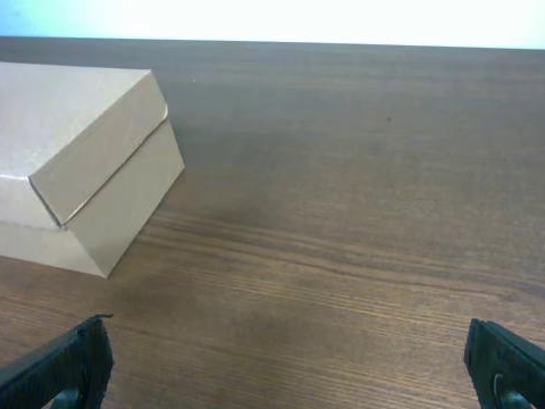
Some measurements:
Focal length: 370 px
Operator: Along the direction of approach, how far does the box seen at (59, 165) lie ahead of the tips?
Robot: 13.6 cm in the pointing direction.
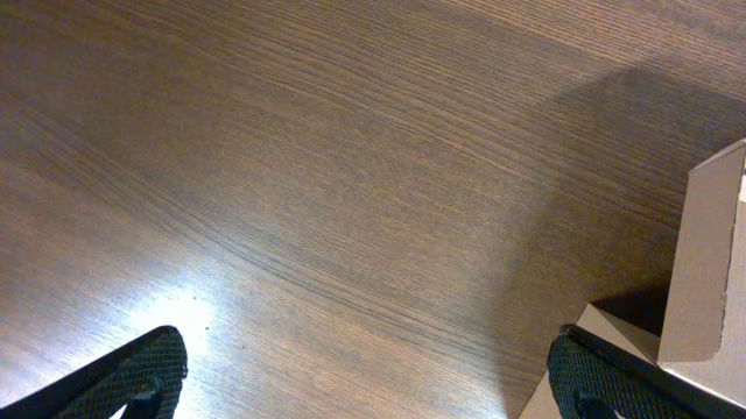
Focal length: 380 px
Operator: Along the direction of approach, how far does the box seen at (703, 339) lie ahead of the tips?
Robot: 7.0 cm in the pointing direction.
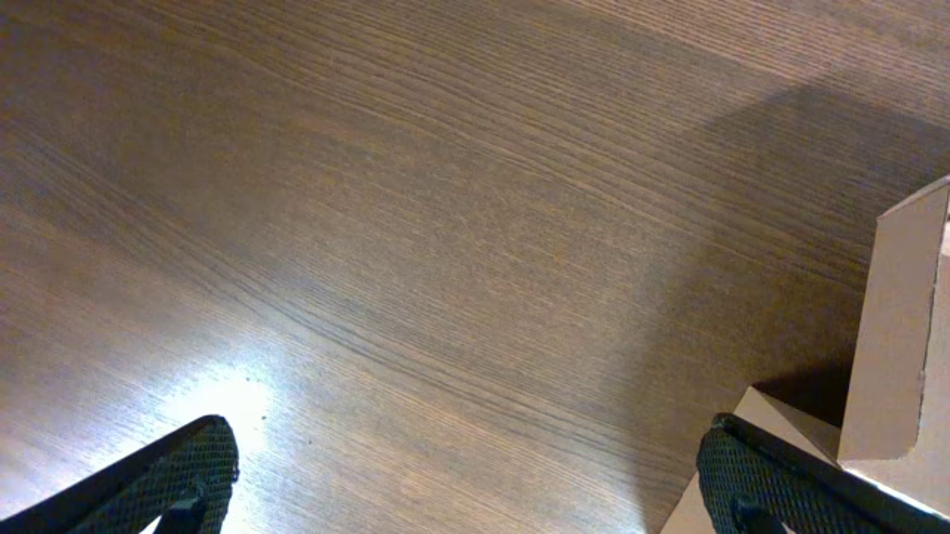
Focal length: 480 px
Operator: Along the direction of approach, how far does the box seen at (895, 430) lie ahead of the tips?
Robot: 7.0 cm in the pointing direction.
